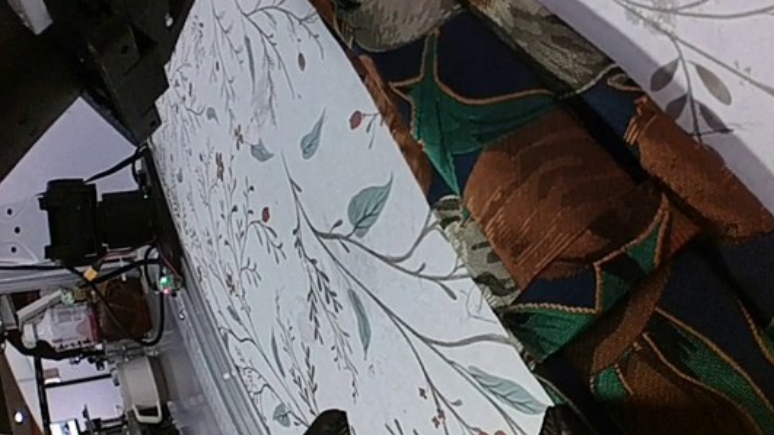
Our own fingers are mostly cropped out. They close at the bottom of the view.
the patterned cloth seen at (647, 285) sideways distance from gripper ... Right 0.04 meters.
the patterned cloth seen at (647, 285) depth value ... 0.08 meters.
